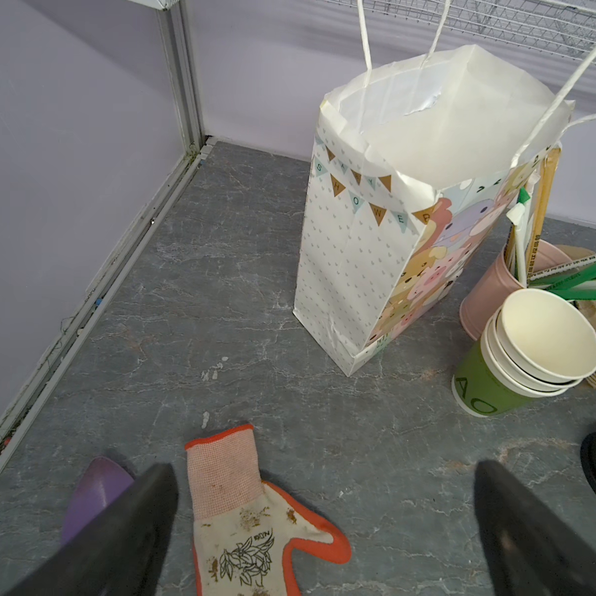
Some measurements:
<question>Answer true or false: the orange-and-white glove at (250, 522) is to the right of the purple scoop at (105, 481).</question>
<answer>true</answer>
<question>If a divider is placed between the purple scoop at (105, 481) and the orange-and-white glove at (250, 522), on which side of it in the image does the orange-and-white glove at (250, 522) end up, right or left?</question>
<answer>right</answer>
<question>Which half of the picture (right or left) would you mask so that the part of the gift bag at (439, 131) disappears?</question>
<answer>right</answer>
